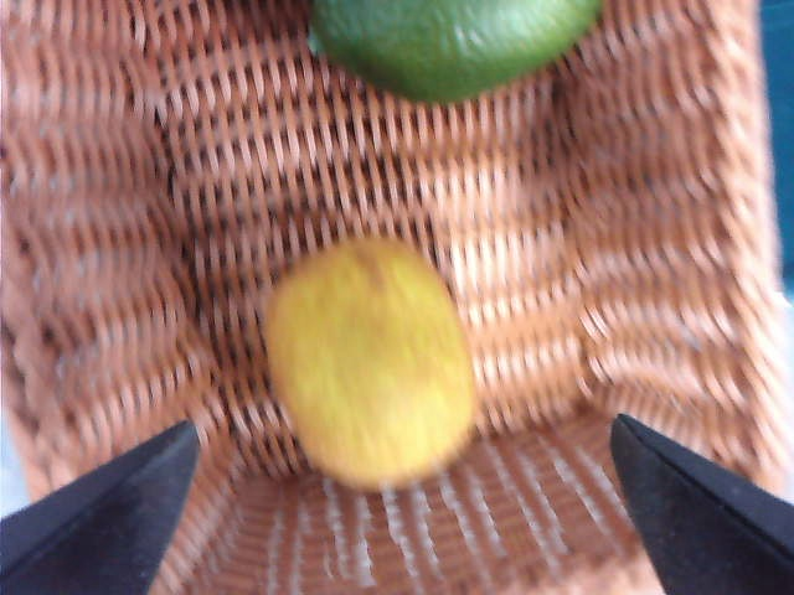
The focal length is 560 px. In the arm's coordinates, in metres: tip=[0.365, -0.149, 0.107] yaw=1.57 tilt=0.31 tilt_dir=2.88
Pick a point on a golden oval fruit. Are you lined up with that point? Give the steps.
Golden oval fruit: at (370, 362)
Going straight down, the gripper lands at: (402, 405)
Offset right in the image ≈ -0.008 m
Offset up in the image ≈ 0.011 m
Image right, in the arm's axes = (cos(yaw), sin(yaw)) = (cos(1.57), sin(1.57)) = (0.001, 1.000)
Image up, in the arm's axes = (-sin(yaw), cos(yaw)) = (-1.000, 0.001)
Move = offset right * image right + offset up * image up = -0.008 * (0.001, 1.000) + 0.011 * (-1.000, 0.001) = (-0.011, -0.008) m
New position = tip + move = (0.365, -0.149) + (-0.011, -0.008) = (0.354, -0.157) m
Distance to move = sqrt((-0.011)^2 + (-0.008)^2) = 0.014 m
Lined up (within 0.02 m)? 0.014 < 0.02, so yes
